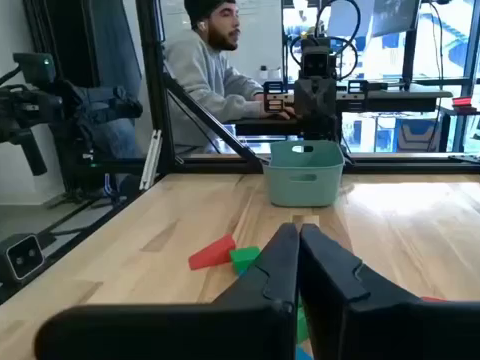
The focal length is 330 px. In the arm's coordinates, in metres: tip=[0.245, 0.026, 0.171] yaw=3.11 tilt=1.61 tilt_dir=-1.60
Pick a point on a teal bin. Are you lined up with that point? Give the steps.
Teal bin: at (304, 170)
Spot straight below the gripper: below the picture
Error right in the picture ≈ 0.043 m
Error up in the picture ≈ 0.431 m
Picture right, in the arm's axes = (cos(yaw), sin(yaw)) = (cos(3.11), sin(3.11)) = (-1.000, 0.032)
Picture up, in the arm's axes = (-sin(yaw), cos(yaw)) = (-0.032, -1.000)
Move = error right × picture right + error up × picture up = 0.043 × (-1.000, 0.032) + 0.431 × (-0.032, -1.000) = (-0.057, -0.430) m
Target = tip + move = (0.245, 0.026) + (-0.057, -0.430) = (0.188, -0.404) m
Distance to move = √((-0.057)² + (-0.430)²) = 0.434 m
Lined up (within 0.02 m)? 0.434 ≥ 0.02, so no
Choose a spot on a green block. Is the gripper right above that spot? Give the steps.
Green block: at (244, 255)
Spot straight below the gripper: below the picture
Error right in the picture ≈ -0.046 m
Error up in the picture ≈ 0.262 m
Picture right, in the arm's axes = (cos(yaw), sin(yaw)) = (cos(3.11), sin(3.11)) = (-1.000, 0.032)
Picture up, in the arm's axes = (-sin(yaw), cos(yaw)) = (-0.032, -1.000)
Move = error right × picture right + error up × picture up = -0.046 × (-1.000, 0.032) + 0.262 × (-0.032, -1.000) = (0.038, -0.263) m
Target = tip + move = (0.245, 0.026) + (0.038, -0.263) = (0.283, -0.237) m
Distance to move = √(0.038² + (-0.263)²) = 0.266 m
Lined up (within 0.02 m)? 0.266 ≥ 0.02, so no
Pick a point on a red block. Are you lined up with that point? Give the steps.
Red block: at (213, 256)
Spot straight below the gripper: below the picture
Error right in the picture ≈ -0.089 m
Error up in the picture ≈ 0.276 m
Picture right, in the arm's axes = (cos(yaw), sin(yaw)) = (cos(3.11), sin(3.11)) = (-1.000, 0.032)
Picture up, in the arm's axes = (-sin(yaw), cos(yaw)) = (-0.032, -1.000)
Move = error right × picture right + error up × picture up = -0.089 × (-1.000, 0.032) + 0.276 × (-0.032, -1.000) = (0.080, -0.279) m
Target = tip + move = (0.245, 0.026) + (0.080, -0.279) = (0.325, -0.253) m
Distance to move = √(0.080² + (-0.279)²) = 0.290 m
Lined up (within 0.02 m)? 0.290 ≥ 0.02, so no
